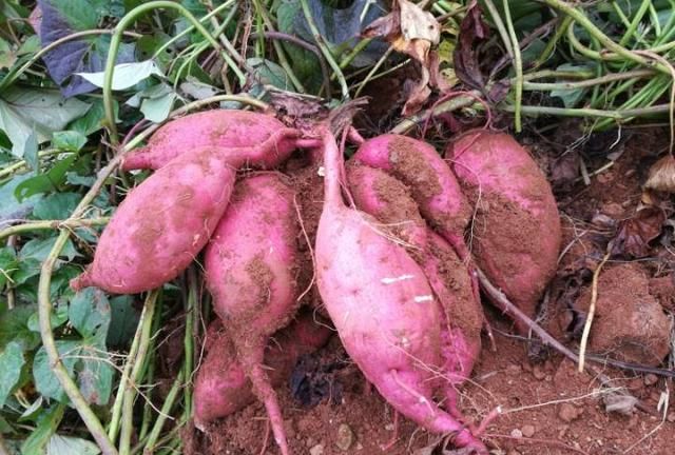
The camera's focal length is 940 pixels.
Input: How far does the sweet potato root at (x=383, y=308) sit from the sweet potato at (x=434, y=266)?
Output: 0.072 m
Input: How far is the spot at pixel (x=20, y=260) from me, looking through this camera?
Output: 0.717 m
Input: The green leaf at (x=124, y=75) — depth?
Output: 0.761 m
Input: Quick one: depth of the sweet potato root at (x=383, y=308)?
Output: 0.605 m
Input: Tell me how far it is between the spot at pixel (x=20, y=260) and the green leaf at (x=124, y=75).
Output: 0.170 m
